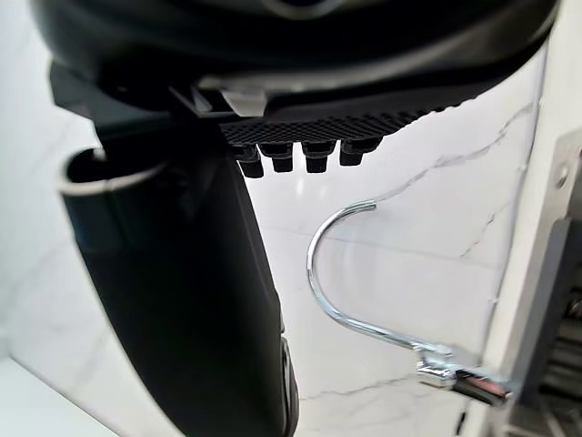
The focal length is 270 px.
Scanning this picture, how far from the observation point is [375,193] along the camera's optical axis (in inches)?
19.27

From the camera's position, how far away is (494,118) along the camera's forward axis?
416 millimetres

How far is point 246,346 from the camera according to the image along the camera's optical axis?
0.06 m

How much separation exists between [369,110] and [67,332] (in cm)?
106.0

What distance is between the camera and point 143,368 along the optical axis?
0.05 metres

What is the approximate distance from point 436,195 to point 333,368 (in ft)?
1.22

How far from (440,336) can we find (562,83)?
1.297 ft

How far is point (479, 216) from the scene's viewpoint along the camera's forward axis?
0.43m

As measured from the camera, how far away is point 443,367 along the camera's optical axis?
1.309ft

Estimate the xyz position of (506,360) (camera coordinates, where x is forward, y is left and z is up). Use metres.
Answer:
(0.352, -0.272, -0.177)

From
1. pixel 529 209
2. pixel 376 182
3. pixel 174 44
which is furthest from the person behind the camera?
pixel 376 182

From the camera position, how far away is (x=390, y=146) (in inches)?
18.70

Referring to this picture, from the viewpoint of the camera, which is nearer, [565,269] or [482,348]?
[565,269]

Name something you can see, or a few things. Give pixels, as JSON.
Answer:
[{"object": "faucet", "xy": [344, 319]}]

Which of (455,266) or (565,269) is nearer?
(565,269)

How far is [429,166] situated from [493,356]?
302 millimetres

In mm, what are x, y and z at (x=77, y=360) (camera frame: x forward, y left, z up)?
(789, 627, -398)

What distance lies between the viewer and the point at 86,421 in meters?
0.77
